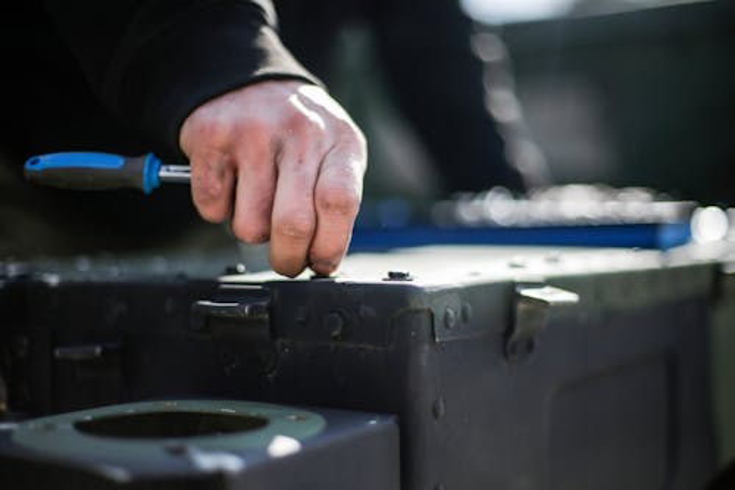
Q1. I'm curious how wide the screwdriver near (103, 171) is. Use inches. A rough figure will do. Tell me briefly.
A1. 1in or so.

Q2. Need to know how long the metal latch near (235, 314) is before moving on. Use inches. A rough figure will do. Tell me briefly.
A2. Somewhere around 2in.

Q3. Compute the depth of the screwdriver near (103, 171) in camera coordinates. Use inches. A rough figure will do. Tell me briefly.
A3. It's roughly 42in from the lens.

